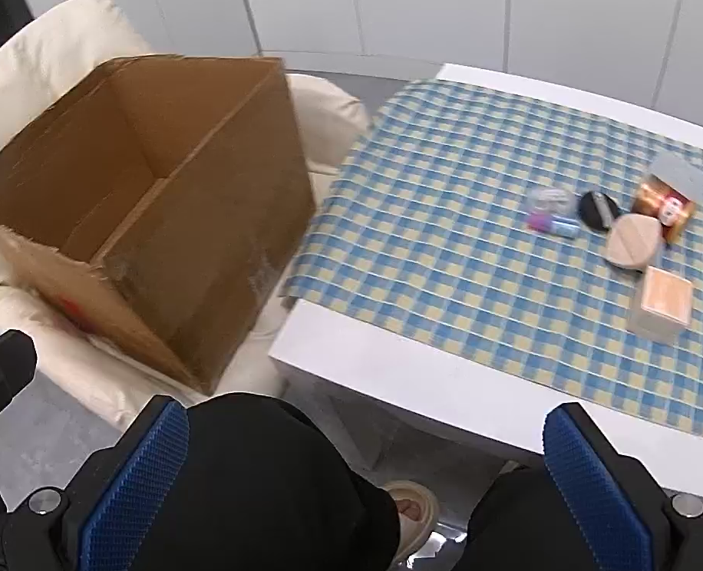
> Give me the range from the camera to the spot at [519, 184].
51.6 centimetres.
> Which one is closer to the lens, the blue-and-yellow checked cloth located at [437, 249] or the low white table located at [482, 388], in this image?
The low white table.
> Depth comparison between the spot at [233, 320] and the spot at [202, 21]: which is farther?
The spot at [202, 21].
